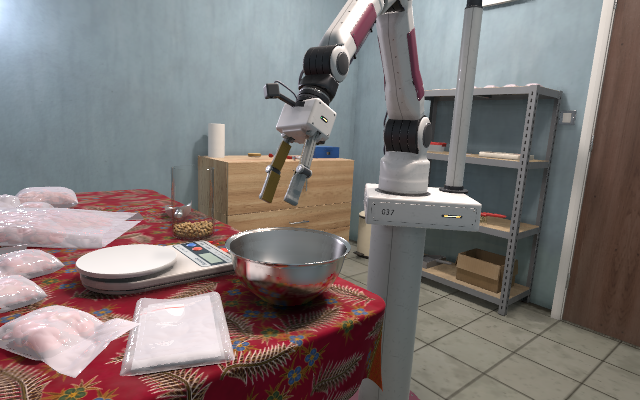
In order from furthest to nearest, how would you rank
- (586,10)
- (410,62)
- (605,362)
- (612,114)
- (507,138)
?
1. (507,138)
2. (586,10)
3. (612,114)
4. (605,362)
5. (410,62)

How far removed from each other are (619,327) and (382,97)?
2.31 metres

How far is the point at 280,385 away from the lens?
0.51 meters

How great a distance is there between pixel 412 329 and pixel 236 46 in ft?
7.81

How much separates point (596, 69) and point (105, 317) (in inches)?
100.20

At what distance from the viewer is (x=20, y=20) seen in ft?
6.83

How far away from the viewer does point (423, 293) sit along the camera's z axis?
2.68 metres

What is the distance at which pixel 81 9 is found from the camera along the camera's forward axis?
7.356 feet

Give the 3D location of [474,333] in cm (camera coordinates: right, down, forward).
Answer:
(84.3, 72.9, 217.6)

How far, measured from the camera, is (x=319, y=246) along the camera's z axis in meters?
0.72

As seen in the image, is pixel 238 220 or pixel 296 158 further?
pixel 296 158

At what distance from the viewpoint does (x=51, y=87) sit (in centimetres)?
221.5

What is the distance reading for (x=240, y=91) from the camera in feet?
9.66

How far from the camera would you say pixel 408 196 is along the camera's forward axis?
44.72 inches

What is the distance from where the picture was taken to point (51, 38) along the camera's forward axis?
217.8cm

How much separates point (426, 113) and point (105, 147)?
2.28 metres

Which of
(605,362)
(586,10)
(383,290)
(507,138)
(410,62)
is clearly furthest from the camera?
(507,138)

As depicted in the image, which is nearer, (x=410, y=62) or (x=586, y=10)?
(x=410, y=62)

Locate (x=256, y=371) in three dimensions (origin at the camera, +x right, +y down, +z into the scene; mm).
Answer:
(-76, 206, 480)

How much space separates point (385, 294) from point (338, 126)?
8.480 ft

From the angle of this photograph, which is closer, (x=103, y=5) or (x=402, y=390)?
(x=402, y=390)

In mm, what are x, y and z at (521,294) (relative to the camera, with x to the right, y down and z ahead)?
(1273, 597, 2519)

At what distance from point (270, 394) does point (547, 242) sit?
2.51 m
